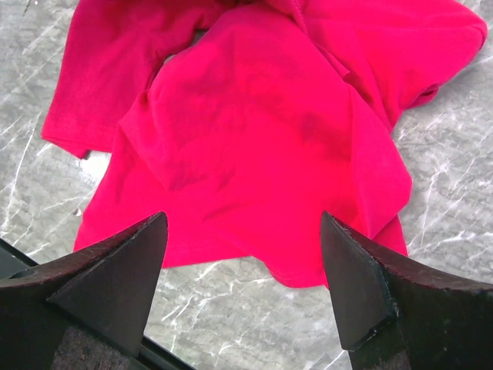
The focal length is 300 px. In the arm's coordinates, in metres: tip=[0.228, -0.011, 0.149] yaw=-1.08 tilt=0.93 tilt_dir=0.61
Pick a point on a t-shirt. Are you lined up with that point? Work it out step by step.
T-shirt: at (254, 139)
Where the gripper would land if lowered straight down: (269, 211)
Error right in the picture: about -0.010 m
Error up in the picture: about 0.060 m
Picture right, in the arm's axes = (cos(yaw), sin(yaw)) = (cos(-1.08), sin(-1.08)) = (0.471, -0.882)
Picture up, in the arm's axes = (-sin(yaw), cos(yaw)) = (0.882, 0.471)
Move = error right * picture right + error up * picture up = -0.010 * (0.471, -0.882) + 0.060 * (0.882, 0.471) = (0.048, 0.037) m
Goal = tip + move = (0.228, -0.011) + (0.048, 0.037) = (0.276, 0.026) m
Length of the move = sqrt(0.048^2 + 0.037^2) = 0.061 m
Lined up (within 0.02 m)? 0.061 >= 0.02, so no
